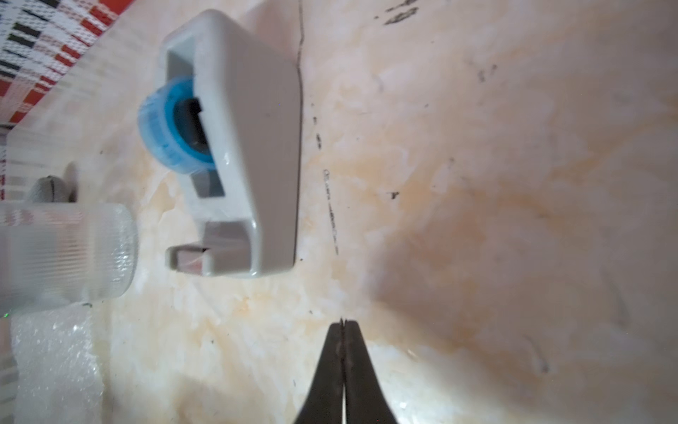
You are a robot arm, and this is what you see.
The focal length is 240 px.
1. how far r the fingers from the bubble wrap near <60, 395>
The bubble wrap near <60, 395> is 16.1 inches away.
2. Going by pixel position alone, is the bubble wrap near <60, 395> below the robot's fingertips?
Yes.
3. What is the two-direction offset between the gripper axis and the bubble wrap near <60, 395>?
It's 13.1 inches left and 8.7 inches down in the gripper's frame.
